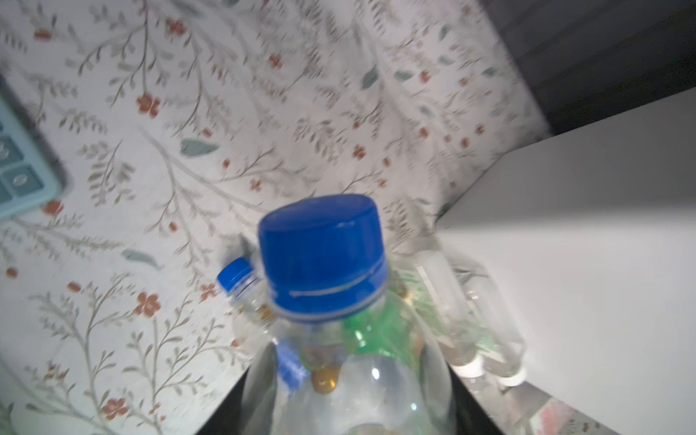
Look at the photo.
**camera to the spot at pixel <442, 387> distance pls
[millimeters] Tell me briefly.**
Relative to the camera, the spot at pixel <442, 387> sits at a depth of 73 mm.

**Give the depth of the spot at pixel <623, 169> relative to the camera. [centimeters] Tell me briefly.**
The spot at pixel <623, 169> has a depth from the camera of 19.4 cm.

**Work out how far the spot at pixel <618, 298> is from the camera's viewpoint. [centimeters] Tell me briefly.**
Seen from the camera, the spot at pixel <618, 298> lies at a depth of 18.8 cm.

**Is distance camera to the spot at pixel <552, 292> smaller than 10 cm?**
Nope.

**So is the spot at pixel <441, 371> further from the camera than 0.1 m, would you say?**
Nope.

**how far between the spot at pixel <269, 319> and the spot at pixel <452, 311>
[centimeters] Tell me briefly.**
The distance from the spot at pixel <269, 319> to the spot at pixel <452, 311> is 18.7 cm.

